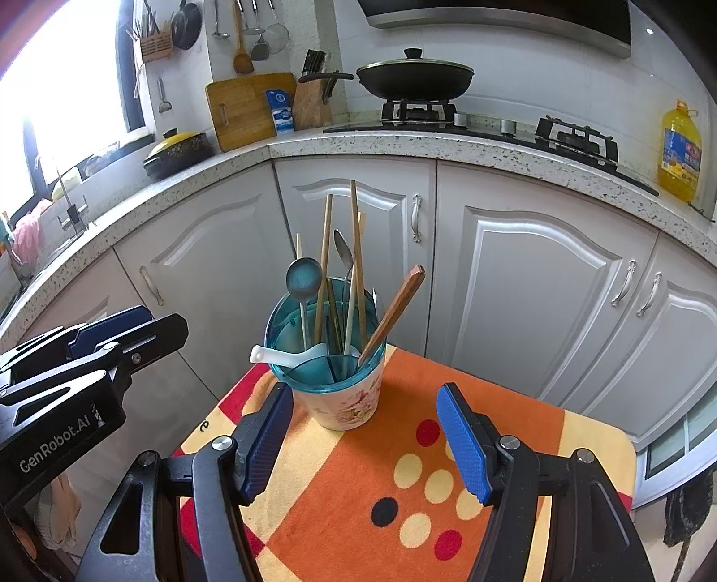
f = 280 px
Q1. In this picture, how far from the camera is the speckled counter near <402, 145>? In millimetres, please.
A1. 423 mm

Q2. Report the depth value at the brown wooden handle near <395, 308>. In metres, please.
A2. 0.212 m

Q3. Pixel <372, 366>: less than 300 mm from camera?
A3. yes

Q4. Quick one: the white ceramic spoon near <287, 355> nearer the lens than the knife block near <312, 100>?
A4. yes

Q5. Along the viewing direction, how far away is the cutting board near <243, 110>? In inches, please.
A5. 27.4 in

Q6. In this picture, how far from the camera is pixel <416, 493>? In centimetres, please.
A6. 24.8 cm

